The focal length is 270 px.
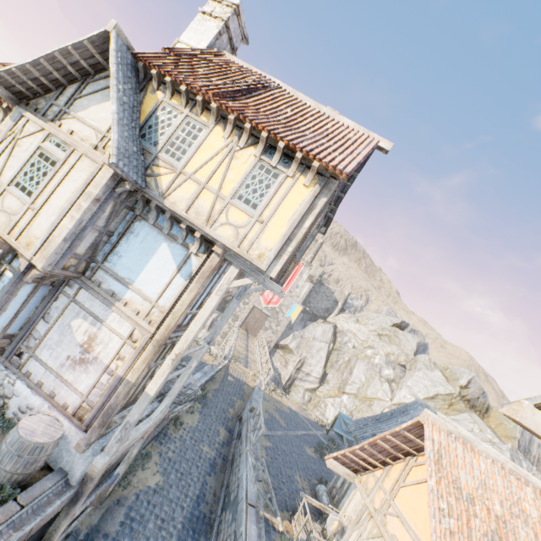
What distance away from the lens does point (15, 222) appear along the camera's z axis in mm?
6812

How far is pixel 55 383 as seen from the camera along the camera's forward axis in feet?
23.7

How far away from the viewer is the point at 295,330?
43.0 meters

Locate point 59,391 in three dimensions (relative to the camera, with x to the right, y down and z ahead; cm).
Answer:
(-561, 323, 720)

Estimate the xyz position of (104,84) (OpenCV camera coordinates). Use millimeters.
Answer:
(-4673, -5220, 7609)

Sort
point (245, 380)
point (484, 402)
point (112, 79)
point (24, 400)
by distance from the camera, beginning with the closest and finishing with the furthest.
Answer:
point (112, 79) < point (24, 400) < point (245, 380) < point (484, 402)

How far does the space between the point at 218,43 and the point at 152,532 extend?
1763 centimetres

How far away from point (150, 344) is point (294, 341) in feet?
120

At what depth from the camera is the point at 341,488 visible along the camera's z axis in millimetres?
12094

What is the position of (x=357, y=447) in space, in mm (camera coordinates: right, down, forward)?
(2427, 4913, 7504)

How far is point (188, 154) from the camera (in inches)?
287

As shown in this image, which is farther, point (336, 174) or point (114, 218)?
point (114, 218)

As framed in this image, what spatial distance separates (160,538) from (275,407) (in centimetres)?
1157

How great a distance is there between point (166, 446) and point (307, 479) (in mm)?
7103

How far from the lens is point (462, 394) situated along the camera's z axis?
31750 mm

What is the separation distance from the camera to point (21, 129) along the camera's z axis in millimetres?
7398

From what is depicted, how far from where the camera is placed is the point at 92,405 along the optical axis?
7.05m

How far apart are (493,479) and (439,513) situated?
199cm

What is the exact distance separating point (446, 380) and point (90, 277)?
3855cm

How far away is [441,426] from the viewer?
6.12 meters

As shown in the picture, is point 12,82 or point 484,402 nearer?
point 12,82

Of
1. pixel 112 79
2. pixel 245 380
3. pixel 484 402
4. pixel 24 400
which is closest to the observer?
pixel 112 79

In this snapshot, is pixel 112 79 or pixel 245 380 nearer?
pixel 112 79
